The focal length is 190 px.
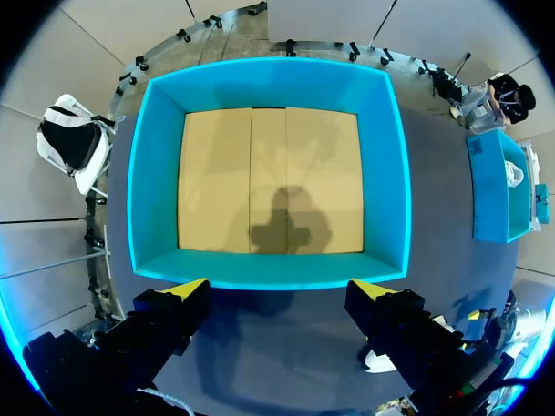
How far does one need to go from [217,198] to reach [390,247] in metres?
0.298

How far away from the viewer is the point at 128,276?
34.3 cm

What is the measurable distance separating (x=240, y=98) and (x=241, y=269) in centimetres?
28.9

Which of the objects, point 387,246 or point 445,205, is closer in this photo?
point 387,246

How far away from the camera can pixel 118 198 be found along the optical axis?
13.54 inches

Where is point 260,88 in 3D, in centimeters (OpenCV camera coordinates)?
(-2.9, -19.8, 27.6)

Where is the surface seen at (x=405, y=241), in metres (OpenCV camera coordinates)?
(0.162, 0.043, 0.204)

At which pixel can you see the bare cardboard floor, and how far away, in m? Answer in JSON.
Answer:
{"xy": [268, 177], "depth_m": 0.339}

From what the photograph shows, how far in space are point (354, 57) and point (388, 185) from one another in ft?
4.959

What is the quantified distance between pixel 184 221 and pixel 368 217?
0.342 metres

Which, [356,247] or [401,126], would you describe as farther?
[356,247]

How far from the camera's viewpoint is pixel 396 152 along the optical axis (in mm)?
217

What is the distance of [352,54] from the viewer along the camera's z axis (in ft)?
3.496

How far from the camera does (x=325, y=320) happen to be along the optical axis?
0.341m

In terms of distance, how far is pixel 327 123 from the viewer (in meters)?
0.338

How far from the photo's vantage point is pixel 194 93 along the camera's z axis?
270mm

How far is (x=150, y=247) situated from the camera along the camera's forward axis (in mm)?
246

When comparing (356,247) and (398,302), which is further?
(356,247)
